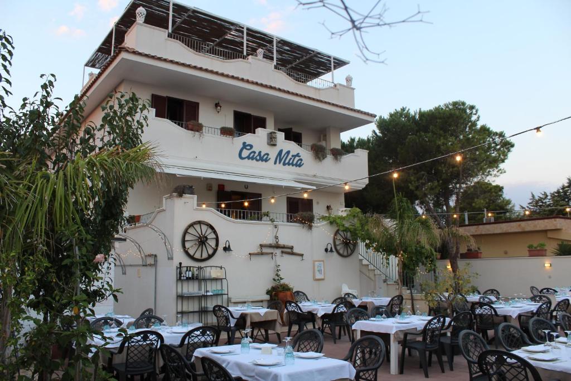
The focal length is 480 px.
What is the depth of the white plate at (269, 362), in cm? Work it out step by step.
Opposite edges: (252, 362), (281, 361)
True size ≈ 33.0 cm
Apparent size = √((281 - 252)² + (362 - 361)²) = 29 px
Distance = focal length · true size / apparent size = 480 · 33.0 / 29 = 546.2 cm
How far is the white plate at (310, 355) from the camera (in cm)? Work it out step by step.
Opposite edges: (294, 355), (324, 355)
True size ≈ 36.1 cm
Apparent size = 324 - 294 = 30 px
Distance = focal length · true size / apparent size = 480 · 36.1 / 30 = 577.6 cm
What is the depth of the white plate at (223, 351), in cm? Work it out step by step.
Opposite edges: (211, 352), (233, 351)
True size ≈ 29.8 cm
Apparent size = √((233 - 211)² + (352 - 351)²) = 22 px
Distance = focal length · true size / apparent size = 480 · 29.8 / 22 = 650.2 cm
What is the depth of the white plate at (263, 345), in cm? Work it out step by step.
Opposite edges: (250, 346), (277, 346)
True size ≈ 36.7 cm
Apparent size = 277 - 250 = 27 px
Distance = focal length · true size / apparent size = 480 · 36.7 / 27 = 652.4 cm
